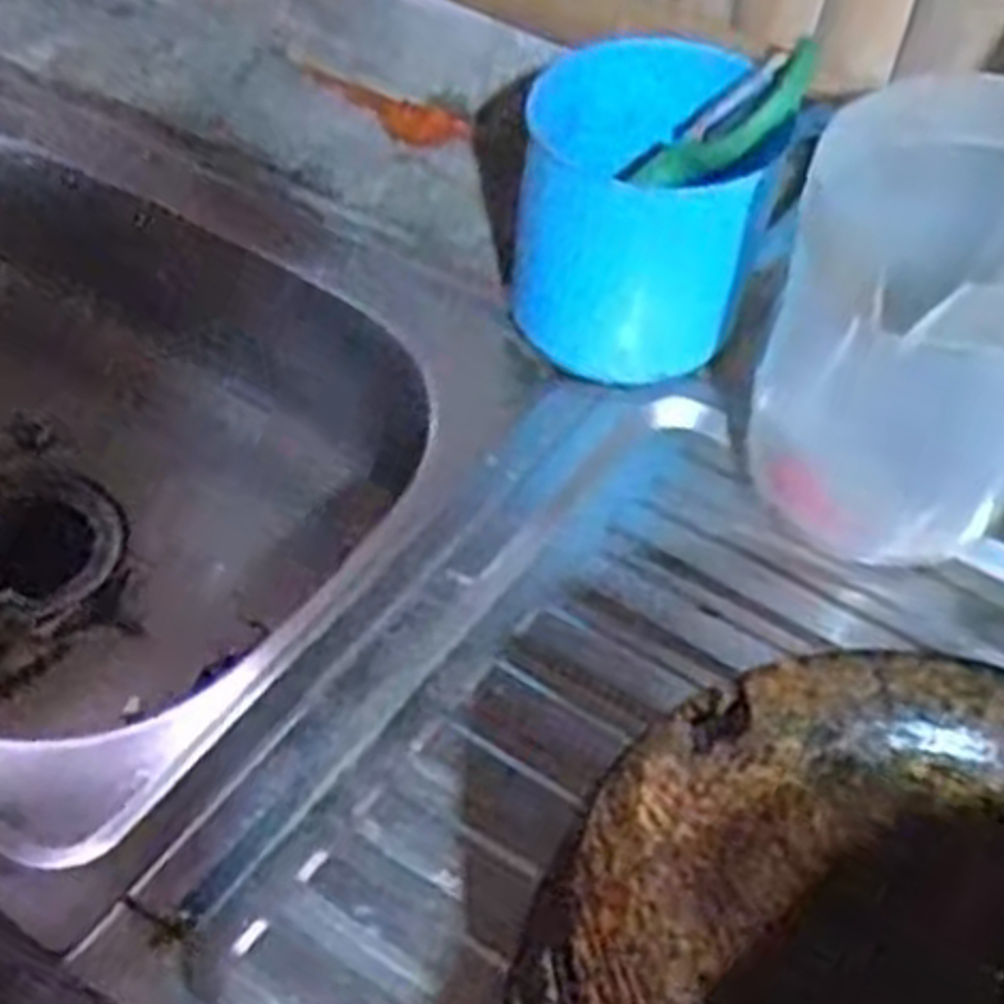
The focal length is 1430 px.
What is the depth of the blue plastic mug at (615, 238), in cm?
65.2
